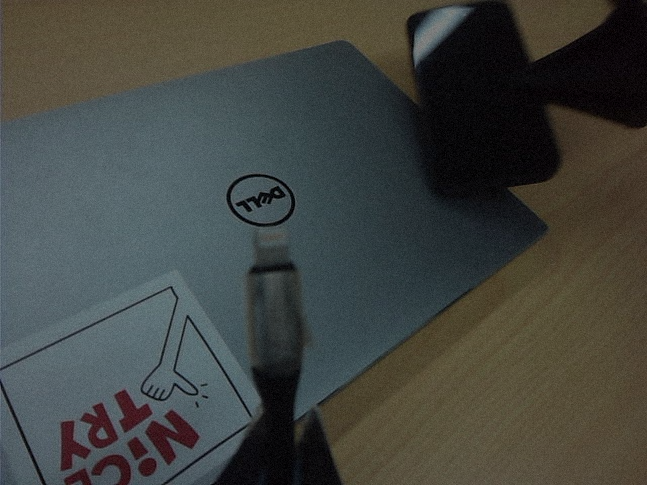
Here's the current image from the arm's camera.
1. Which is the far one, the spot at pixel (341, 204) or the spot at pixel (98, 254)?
the spot at pixel (341, 204)
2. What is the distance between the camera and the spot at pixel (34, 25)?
0.344 m
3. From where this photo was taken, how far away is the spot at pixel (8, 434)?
0.175 m
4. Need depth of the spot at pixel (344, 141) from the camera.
0.317 m
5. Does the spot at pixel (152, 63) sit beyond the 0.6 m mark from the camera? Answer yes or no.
no
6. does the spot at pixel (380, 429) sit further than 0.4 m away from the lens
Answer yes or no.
no
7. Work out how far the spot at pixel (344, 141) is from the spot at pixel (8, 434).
0.242 m
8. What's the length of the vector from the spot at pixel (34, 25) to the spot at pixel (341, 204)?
0.275 m
